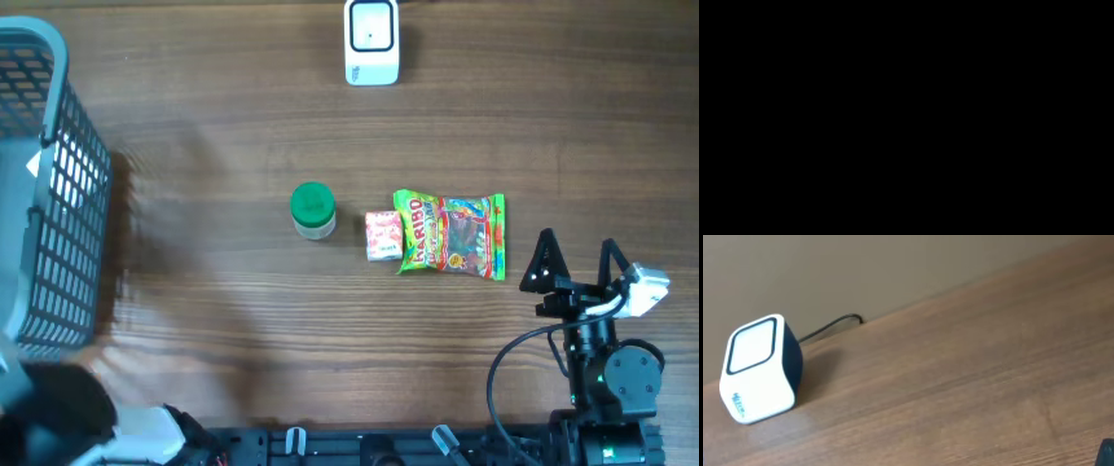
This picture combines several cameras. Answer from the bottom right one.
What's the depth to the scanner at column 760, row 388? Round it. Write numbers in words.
forty-nine centimetres

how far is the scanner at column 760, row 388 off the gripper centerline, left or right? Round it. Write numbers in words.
left seventeen centimetres

